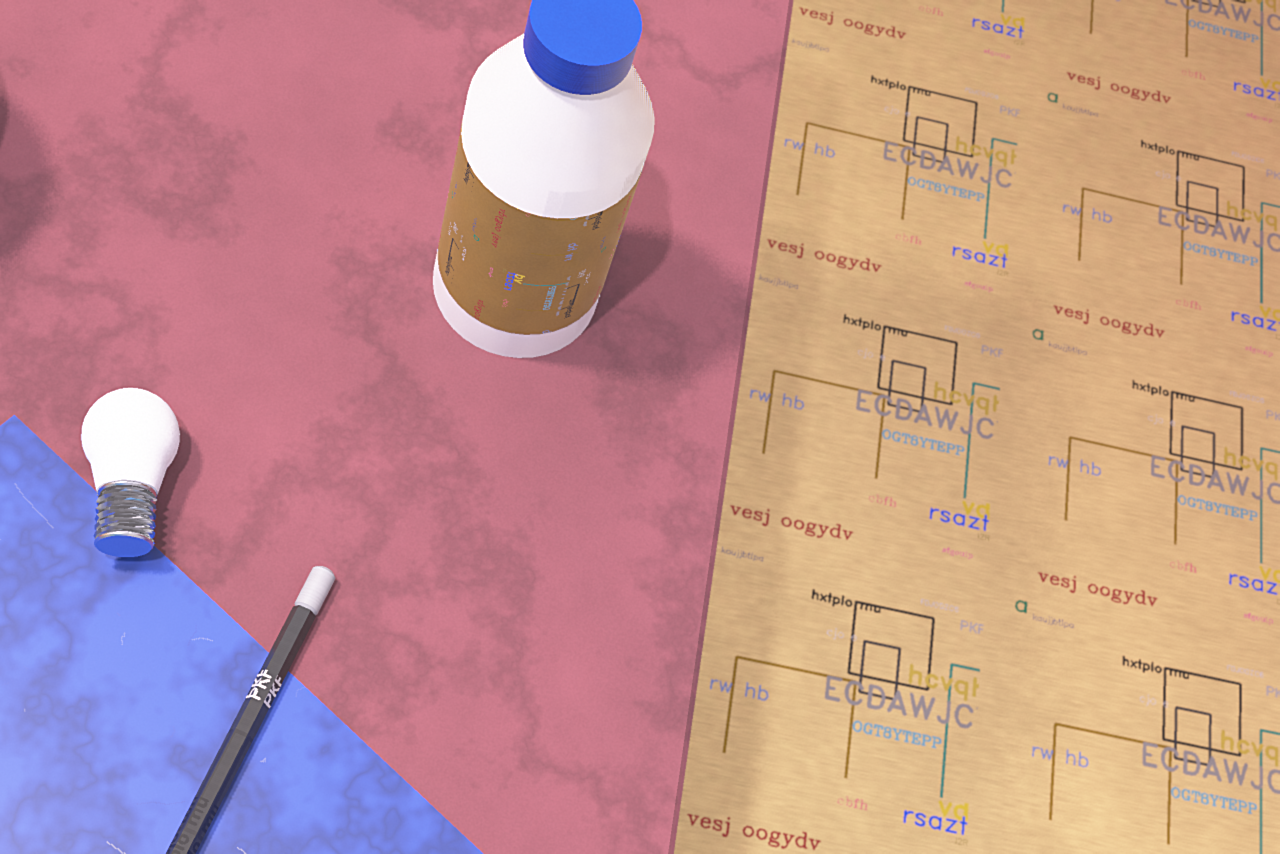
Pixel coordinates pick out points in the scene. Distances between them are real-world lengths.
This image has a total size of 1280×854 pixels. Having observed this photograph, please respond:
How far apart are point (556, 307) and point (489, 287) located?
22mm

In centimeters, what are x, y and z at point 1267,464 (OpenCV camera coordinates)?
(48.2, 2.9, 160.0)

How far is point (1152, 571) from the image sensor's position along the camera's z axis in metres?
1.537

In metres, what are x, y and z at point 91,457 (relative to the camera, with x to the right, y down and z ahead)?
(-0.157, 0.009, 0.595)

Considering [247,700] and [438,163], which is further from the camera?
[438,163]

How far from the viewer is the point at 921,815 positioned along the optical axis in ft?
4.647

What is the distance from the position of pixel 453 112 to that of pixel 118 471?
0.587 ft

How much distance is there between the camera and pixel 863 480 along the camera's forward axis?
5.007 feet

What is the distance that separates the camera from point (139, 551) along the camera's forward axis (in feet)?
1.940

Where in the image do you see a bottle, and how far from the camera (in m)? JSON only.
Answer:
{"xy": [544, 178], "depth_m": 0.569}

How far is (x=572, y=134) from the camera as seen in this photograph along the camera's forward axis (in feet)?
1.842

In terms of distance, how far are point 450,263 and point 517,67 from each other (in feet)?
0.292

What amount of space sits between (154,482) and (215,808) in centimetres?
9.5

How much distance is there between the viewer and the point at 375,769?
58.6 cm

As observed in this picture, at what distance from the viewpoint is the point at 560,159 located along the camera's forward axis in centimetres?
56.6

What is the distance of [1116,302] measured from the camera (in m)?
1.642

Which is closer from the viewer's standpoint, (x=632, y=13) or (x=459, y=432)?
(x=632, y=13)

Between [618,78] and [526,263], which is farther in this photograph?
[526,263]
